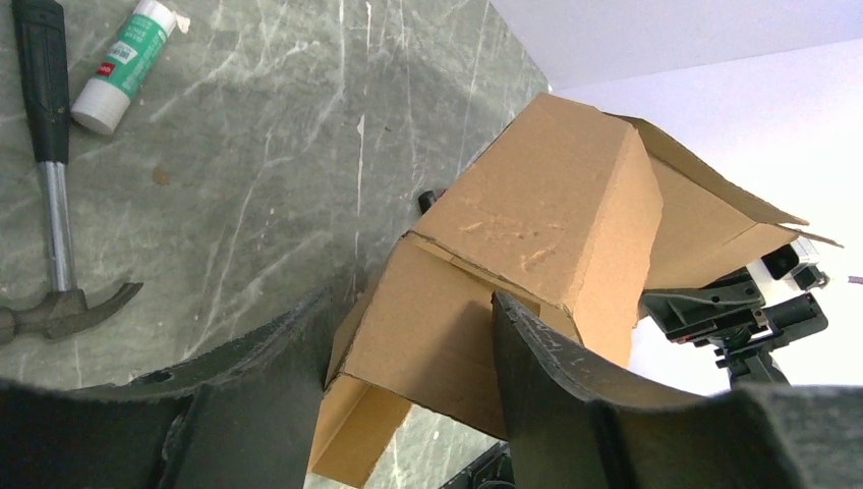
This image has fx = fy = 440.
Quick one: lateral offset from the jaws to the cardboard seen at [553, 228]? Roughly is fine. Write numbers in words.
Six centimetres to the right.
Project the fingertip-to-cardboard seen at [553, 228] vector onto the approach axis: how long is it? Roughly is fine. Write numbers in words.
Four centimetres.
